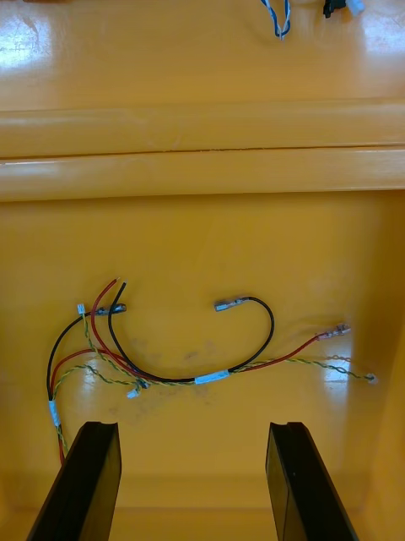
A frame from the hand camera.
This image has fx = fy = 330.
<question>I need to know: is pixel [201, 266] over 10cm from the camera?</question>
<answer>yes</answer>
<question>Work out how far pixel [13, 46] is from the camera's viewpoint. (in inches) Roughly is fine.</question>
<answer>6</answer>
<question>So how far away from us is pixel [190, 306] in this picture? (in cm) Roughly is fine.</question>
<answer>21</answer>
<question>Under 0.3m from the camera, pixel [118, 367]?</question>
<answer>yes</answer>
